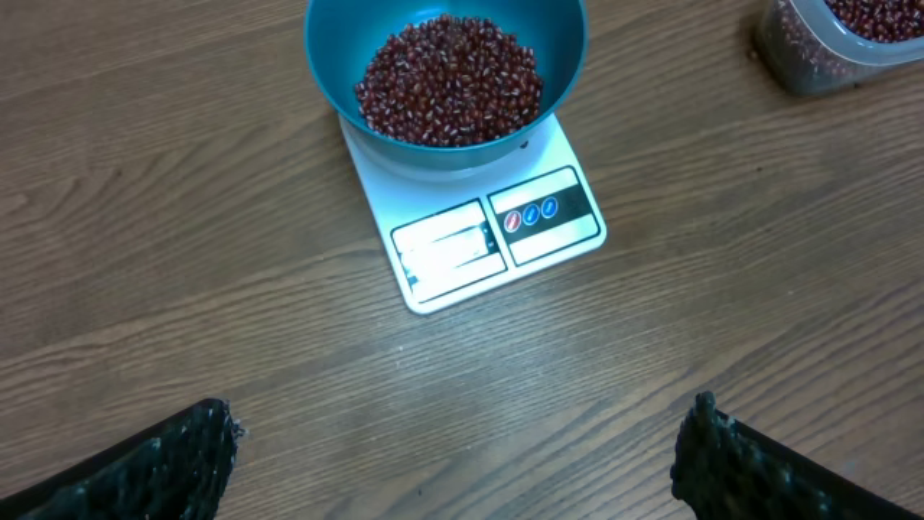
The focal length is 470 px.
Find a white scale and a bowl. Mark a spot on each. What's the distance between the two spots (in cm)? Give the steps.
White scale: at (480, 226), depth ≈ 33.0 cm
Bowl: at (351, 26), depth ≈ 31.2 cm
Gap across the image ≈ 15.8 cm
Depth gap = 33.0 - 31.2 = 1.8 cm
Straight-line distance = sqrt(gap across the image^2 + depth gap^2) = sqrt(15.8^2 + 1.8^2) = 15.9 cm
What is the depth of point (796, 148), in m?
0.37
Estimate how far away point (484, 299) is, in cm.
33.6
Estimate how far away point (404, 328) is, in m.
0.33
